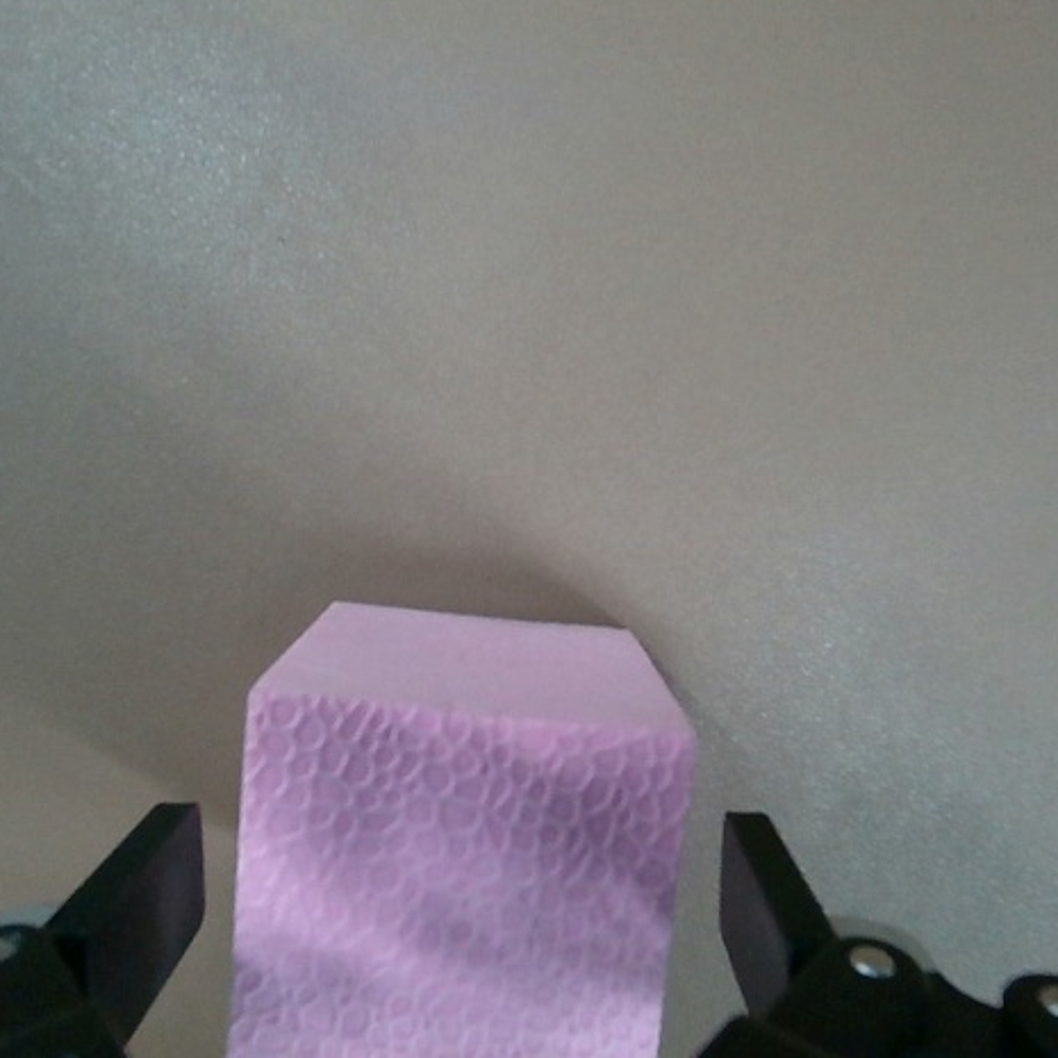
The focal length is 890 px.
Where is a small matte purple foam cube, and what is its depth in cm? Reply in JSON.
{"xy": [463, 808], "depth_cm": 12.0}
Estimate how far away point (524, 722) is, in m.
0.12
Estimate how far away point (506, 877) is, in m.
0.12
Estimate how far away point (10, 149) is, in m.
0.17
